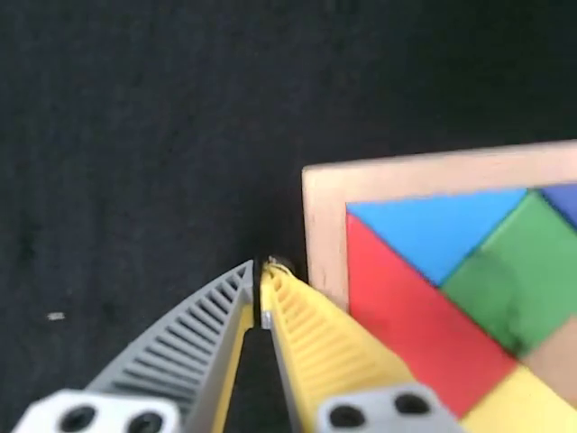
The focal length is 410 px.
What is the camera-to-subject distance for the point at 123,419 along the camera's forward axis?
6.8 centimetres

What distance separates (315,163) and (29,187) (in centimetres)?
7.7

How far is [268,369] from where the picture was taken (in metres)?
0.121

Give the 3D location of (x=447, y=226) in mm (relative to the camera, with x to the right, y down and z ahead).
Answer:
(44, 4, 107)

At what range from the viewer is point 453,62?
0.104 metres

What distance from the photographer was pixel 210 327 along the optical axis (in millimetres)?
99

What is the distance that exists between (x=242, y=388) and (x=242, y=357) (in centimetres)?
1.1

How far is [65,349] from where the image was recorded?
118 mm

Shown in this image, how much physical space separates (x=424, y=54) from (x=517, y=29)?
0.024 m

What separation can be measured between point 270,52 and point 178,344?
74mm

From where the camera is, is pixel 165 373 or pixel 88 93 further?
pixel 88 93

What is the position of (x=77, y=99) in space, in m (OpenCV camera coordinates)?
(-0.052, -0.029, 0.106)

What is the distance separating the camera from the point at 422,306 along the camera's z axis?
0.111 meters

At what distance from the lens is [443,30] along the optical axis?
4.04 inches

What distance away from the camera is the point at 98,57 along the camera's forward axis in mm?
104

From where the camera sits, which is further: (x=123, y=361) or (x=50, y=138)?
(x=50, y=138)

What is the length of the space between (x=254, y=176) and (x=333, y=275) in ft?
0.111

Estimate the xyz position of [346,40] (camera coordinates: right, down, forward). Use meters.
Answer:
(0.017, -0.043, 0.103)

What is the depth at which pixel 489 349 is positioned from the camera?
0.374 feet
